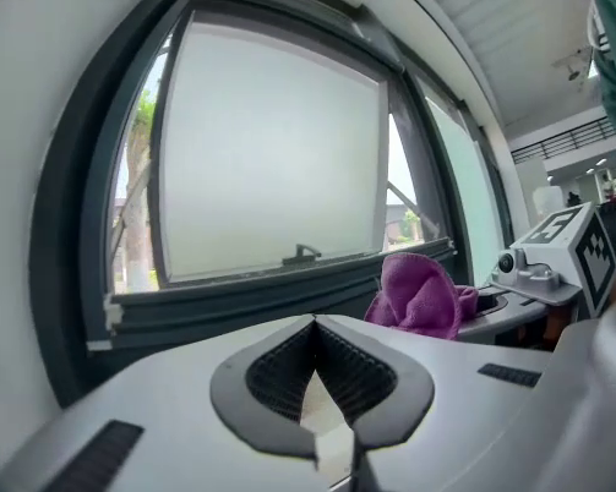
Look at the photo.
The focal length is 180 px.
Q: Need depth of the point at <217, 135> from the camera.
A: About 38.2 cm
Q: Depth to the point at <228, 154>, please.
A: About 40.6 cm
Q: How far is the point at <459, 97> from where the picture was taken?
A: About 129.4 cm
Q: what is distance of the point at <462, 113> to the camera
A: About 136.0 cm
Q: How far is the point at <431, 213> from where the picture was taken?
A: About 54.9 cm
